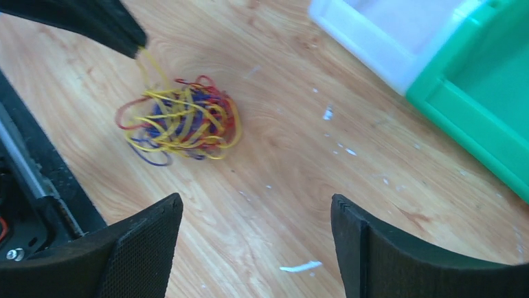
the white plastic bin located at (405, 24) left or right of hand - Right
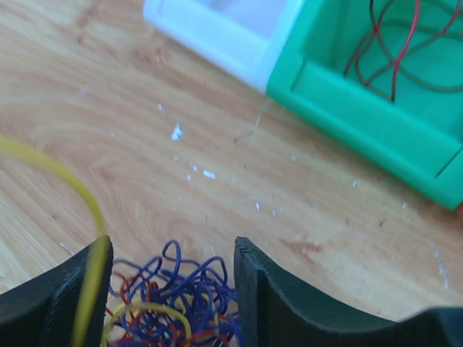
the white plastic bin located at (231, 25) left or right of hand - Right
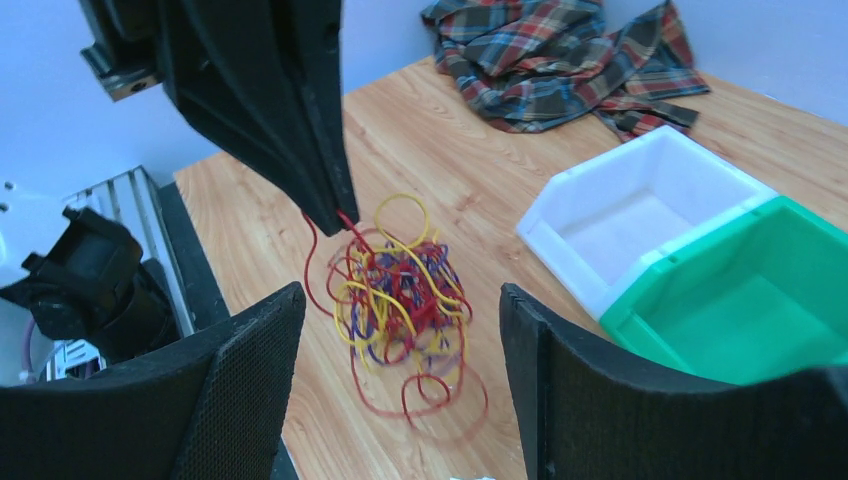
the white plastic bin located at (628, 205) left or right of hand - Right
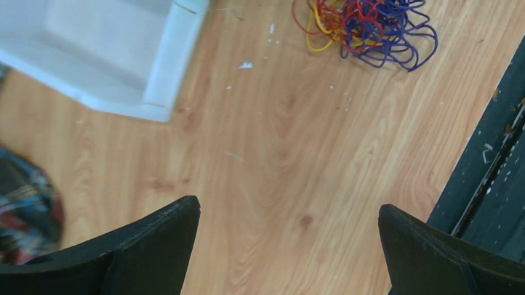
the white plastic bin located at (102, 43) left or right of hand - Left
